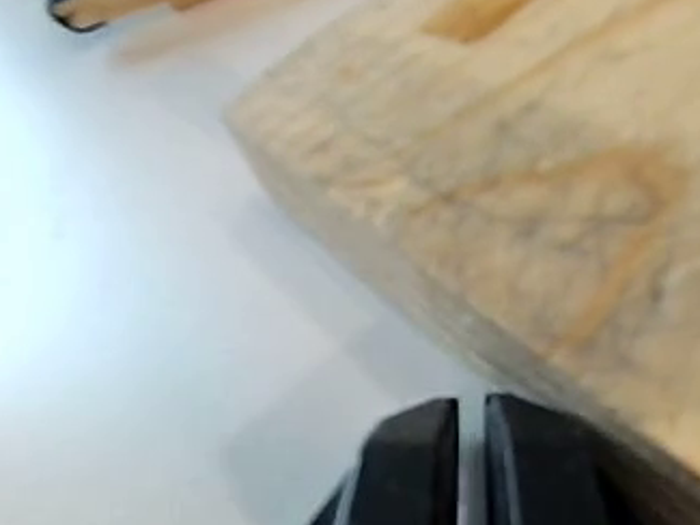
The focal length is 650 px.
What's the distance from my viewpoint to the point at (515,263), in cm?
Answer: 8.2
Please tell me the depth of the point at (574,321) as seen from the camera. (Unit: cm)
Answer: 7.4
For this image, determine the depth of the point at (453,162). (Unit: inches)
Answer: 3.8
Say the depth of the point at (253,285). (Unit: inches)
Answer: 5.3
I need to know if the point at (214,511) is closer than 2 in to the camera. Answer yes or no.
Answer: No
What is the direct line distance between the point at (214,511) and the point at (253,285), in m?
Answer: 0.048
